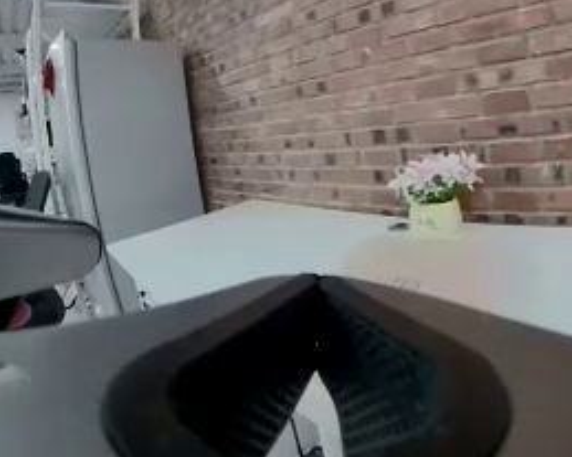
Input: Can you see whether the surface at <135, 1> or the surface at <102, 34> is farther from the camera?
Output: The surface at <102, 34>
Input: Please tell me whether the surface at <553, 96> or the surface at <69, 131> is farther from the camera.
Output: The surface at <69, 131>
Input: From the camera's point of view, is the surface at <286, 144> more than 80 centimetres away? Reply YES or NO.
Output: YES
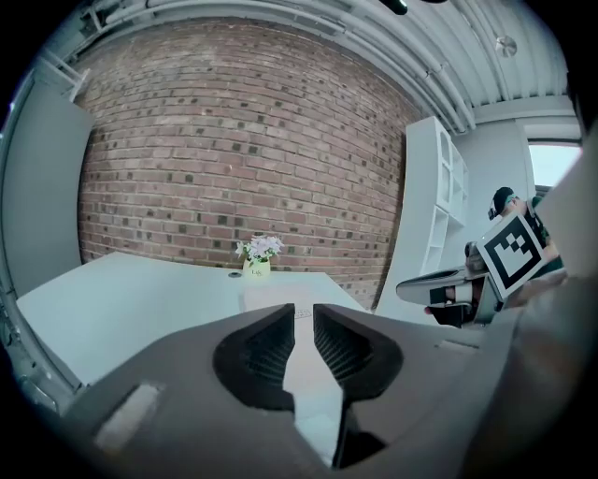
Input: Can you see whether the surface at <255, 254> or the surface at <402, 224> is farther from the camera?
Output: The surface at <402, 224>
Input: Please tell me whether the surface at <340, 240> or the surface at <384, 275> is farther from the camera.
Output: The surface at <384, 275>
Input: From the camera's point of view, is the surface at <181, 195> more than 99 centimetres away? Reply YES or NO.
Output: NO
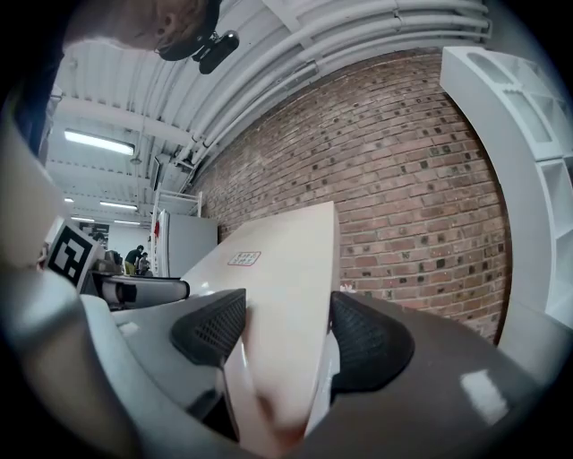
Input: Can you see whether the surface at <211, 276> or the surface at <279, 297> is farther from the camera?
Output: The surface at <211, 276>
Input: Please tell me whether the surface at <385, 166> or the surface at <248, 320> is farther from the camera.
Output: The surface at <385, 166>
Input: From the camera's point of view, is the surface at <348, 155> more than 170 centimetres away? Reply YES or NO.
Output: NO
